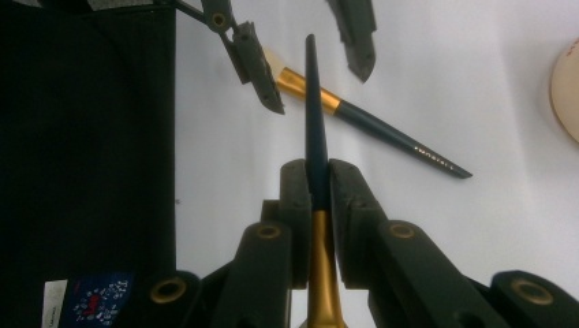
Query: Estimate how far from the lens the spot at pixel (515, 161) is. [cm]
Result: It's 21.2 centimetres away.
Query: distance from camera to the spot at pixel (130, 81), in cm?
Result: It's about 21.2 centimetres away.
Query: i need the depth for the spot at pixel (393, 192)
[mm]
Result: That's 206 millimetres.
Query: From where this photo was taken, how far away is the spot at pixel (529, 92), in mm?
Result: Its depth is about 221 millimetres.
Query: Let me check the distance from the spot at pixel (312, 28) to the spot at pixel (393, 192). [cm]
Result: Approximately 13.5 centimetres.
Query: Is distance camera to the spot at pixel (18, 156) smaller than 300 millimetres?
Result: yes
